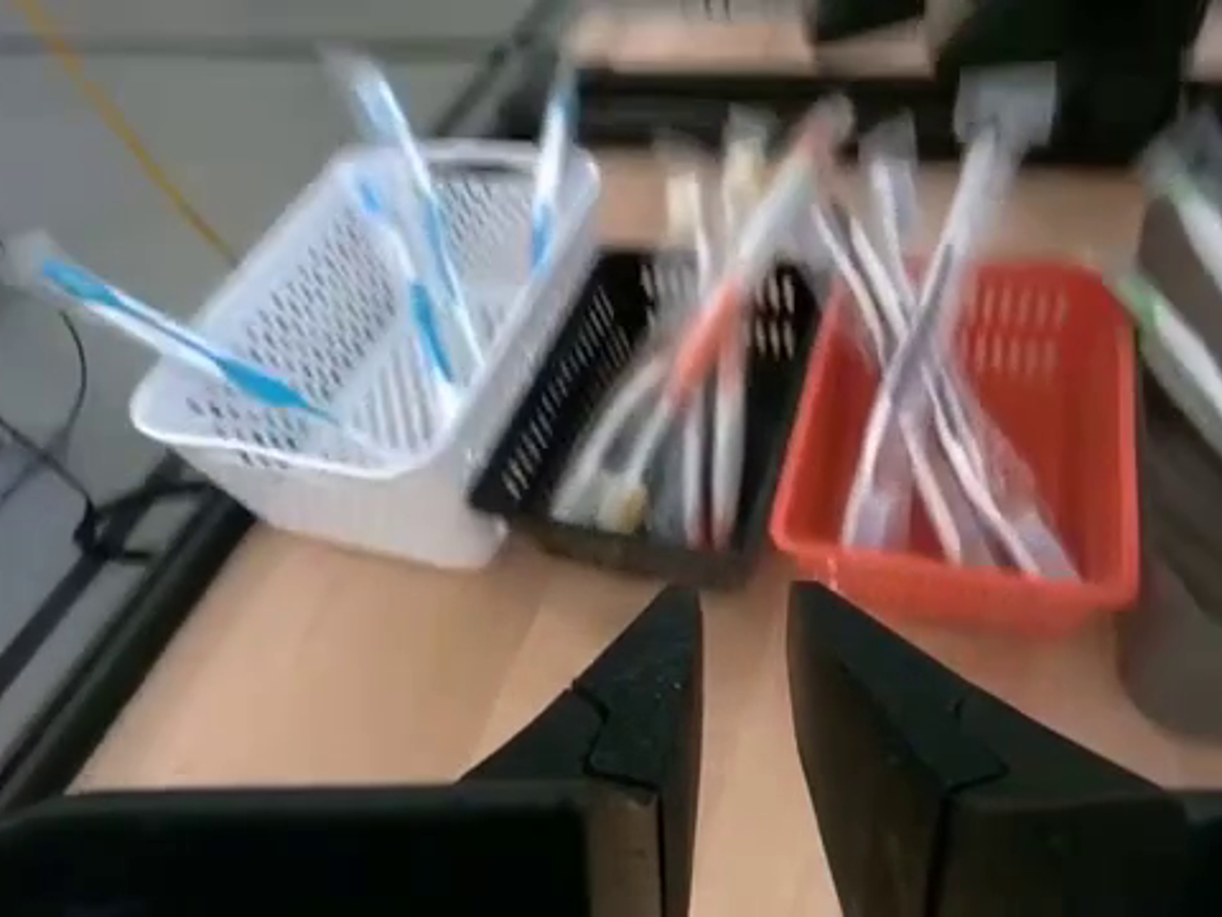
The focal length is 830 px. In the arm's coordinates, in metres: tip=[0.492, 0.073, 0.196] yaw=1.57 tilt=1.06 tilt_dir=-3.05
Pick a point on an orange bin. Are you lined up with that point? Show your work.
Orange bin: at (973, 431)
Spot straight below the gripper: below the image
Offset right in the image ≈ 0.084 m
Offset up in the image ≈ 0.150 m
Image right, in the arm's axes = (cos(yaw), sin(yaw)) = (cos(1.57), sin(1.57)) = (0.001, 1.000)
Image up, in the arm's axes = (-sin(yaw), cos(yaw)) = (-1.000, 0.001)
Move = offset right · image right + offset up · image up = 0.084 · (0.001, 1.000) + 0.150 · (-1.000, 0.001) = (-0.150, 0.084) m
Goal = tip + move = (0.492, 0.073) + (-0.150, 0.084) = (0.342, 0.157) m
Length of the move = √((-0.150)² + 0.084²) = 0.172 m
Lined up (within 0.02 m)? 0.172 ≥ 0.02, so no
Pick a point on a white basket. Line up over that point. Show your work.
White basket: at (350, 332)
Spot straight below the gripper: below the image
Offset right in the image ≈ -0.201 m
Offset up in the image ≈ 0.274 m
Image right, in the arm's axes = (cos(yaw), sin(yaw)) = (cos(1.57), sin(1.57)) = (0.001, 1.000)
Image up, in the arm's axes = (-sin(yaw), cos(yaw)) = (-1.000, 0.001)
Move = offset right · image right + offset up · image up = -0.201 · (0.001, 1.000) + 0.274 · (-1.000, 0.001) = (-0.274, -0.201) m
Goal = tip + move = (0.492, 0.073) + (-0.274, -0.201) = (0.218, -0.128) m
Length of the move = √((-0.274)² + (-0.201)²) = 0.340 m
Lined up before moving (within 0.02 m)? 0.340 ≥ 0.02, so no
